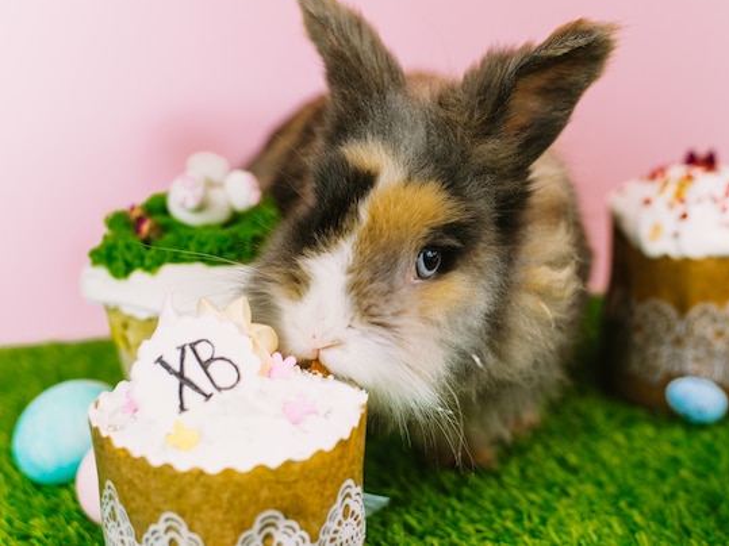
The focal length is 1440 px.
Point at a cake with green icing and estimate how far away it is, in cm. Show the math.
Position in the image: (179, 249)
Opposite edges: (106, 311), (254, 181)
Span in pixels = √((254 - 106)² + (311 - 181)²) = 197 px
Real span ≈ 7.9 cm
Distance from the camera = focal length · real span / span in pixels = 1440 · 7.9 / 197 = 57.7 cm
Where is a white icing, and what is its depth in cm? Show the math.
Position in the image: (222, 403)
Opposite edges: (100, 395), (360, 416)
Span in pixels = √((360 - 100)² + (416 - 395)²) = 261 px
Real span ≈ 8.2 cm
Distance from the camera = focal length · real span / span in pixels = 1440 · 8.2 / 261 = 45.2 cm
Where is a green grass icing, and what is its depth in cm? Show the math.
Position in the image: (181, 239)
Opposite edges: (88, 253), (275, 226)
Span in pixels = √((275 - 88)² + (253 - 226)²) = 189 px
Real span ≈ 7.5 cm
Distance from the camera = focal length · real span / span in pixels = 1440 · 7.5 / 189 = 57.1 cm
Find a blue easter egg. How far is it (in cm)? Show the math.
Position in the image: (56, 431)
Opposite edges: (31, 479), (83, 380)
Span in pixels = √((83 - 31)² + (479 - 380)²) = 112 px
Real span ≈ 4.3 cm
Distance from the camera = focal length · real span / span in pixels = 1440 · 4.3 / 112 = 55.3 cm
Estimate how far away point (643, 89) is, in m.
0.767
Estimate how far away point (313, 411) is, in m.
0.456
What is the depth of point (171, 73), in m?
0.725
